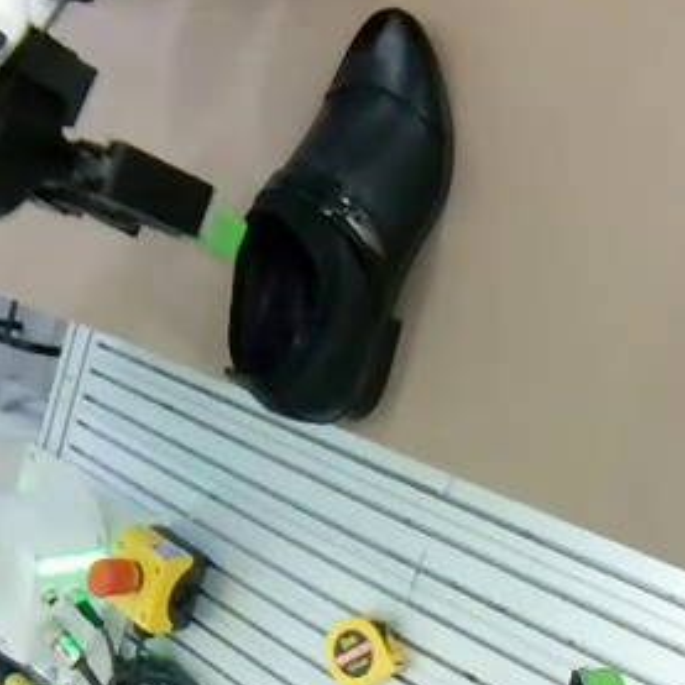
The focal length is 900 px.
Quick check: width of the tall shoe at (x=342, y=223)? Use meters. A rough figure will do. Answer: 0.10 m
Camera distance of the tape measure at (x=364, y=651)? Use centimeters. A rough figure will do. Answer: 71 cm
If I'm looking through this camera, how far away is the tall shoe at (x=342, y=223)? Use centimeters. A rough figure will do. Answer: 50 cm
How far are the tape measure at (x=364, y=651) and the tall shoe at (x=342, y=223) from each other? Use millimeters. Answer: 363 mm
